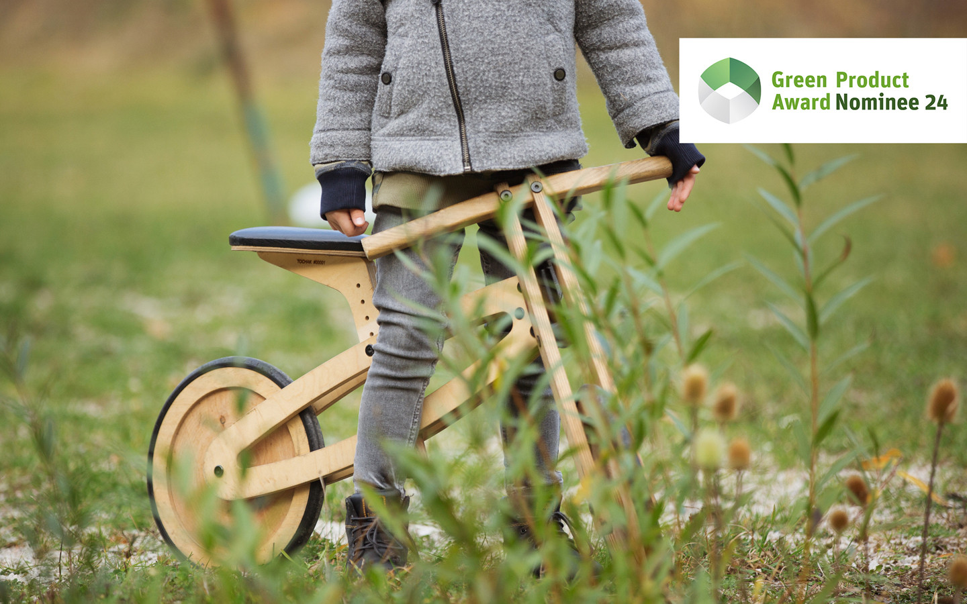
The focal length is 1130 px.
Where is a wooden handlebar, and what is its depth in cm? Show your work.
Position in the image: (493, 203)
Opposite edges: (362, 243), (667, 160)
Span in the image = √((667 − 362)² + (243 − 160)²) = 316 px
Actual span ≈ 41.2 cm
Depth = focal length × actual span ÷ span in the image = 1130 × 41.2 ÷ 316 = 147.3 cm
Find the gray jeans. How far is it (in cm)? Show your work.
Position in the image: (420, 360)
Opposite edges: (399, 209), (507, 487)
Span in the image = √((507 − 399)² + (487 − 209)²) = 298 px
Actual span ≈ 40.4 cm
Depth = focal length × actual span ÷ span in the image = 1130 × 40.4 ÷ 298 = 153.2 cm
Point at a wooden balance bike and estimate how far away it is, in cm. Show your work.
Position in the image: (279, 413)
Opposite edges: (152, 494), (670, 169)
Span in the image = √((670 − 152)² + (494 − 169)²) = 612 px
Actual span ≈ 87.5 cm
Depth = focal length × actual span ÷ span in the image = 1130 × 87.5 ÷ 612 = 161.6 cm
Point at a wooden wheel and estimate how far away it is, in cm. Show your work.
Position in the image: (191, 443)
Opposite edges: (215, 360), (260, 562)
Span in the image = √((260 − 215)² + (562 − 360)²) = 207 px
Actual span ≈ 30.0 cm
Depth = focal length × actual span ÷ span in the image = 1130 × 30.0 ÷ 207 = 163.8 cm
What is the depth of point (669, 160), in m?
1.50
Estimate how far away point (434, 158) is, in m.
1.47
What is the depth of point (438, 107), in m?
1.47
